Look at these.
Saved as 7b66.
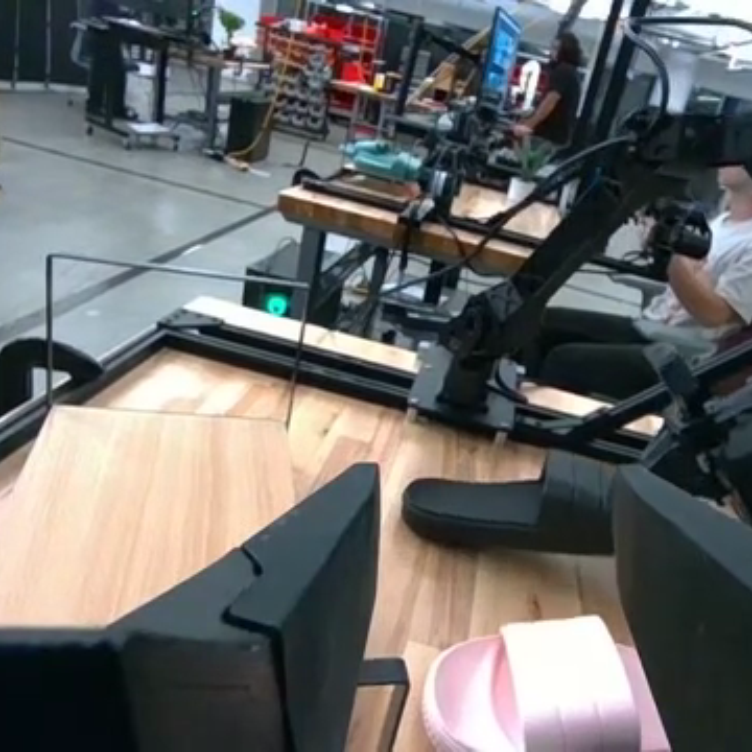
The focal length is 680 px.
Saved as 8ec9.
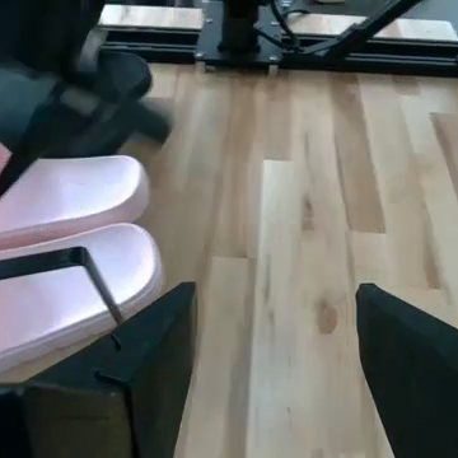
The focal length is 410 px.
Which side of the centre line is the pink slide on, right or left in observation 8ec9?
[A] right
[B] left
B
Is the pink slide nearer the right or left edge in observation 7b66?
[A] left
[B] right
B
